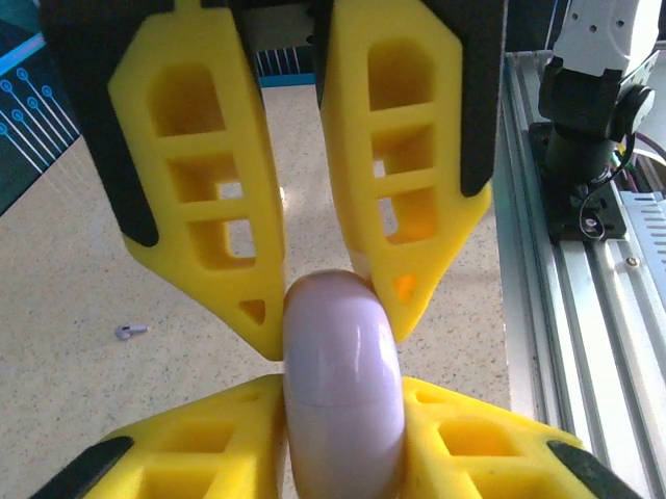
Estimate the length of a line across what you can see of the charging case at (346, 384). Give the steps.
Actual size ≈ 1.9 cm
Opposite edges: (284, 390), (400, 380)
Size in pixels = √((400 − 284)² + (390 − 380)²) = 116 px
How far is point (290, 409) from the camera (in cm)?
6.5
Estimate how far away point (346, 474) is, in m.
0.060
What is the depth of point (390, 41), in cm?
6.1
